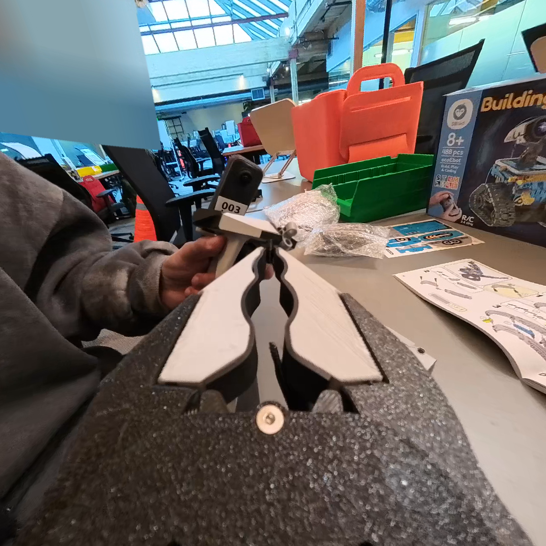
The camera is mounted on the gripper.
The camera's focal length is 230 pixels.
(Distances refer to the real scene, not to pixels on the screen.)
Q: Tell me the distance between point (77,161) and point (216,286). A rough figure will do. Tell me briefly.
A: approx 574 cm
Q: Quick one: depth of point (474,357)? A rough figure will do. Tell me briefly.
A: Estimated at 22 cm.
Q: Need the farther of point (521,456) and point (216,286) from the camera. Tell me briefly.
A: That's point (521,456).
Q: whats closer to the camera point (292,154) or point (77,161)
Tell me briefly.
A: The closer one is point (292,154).
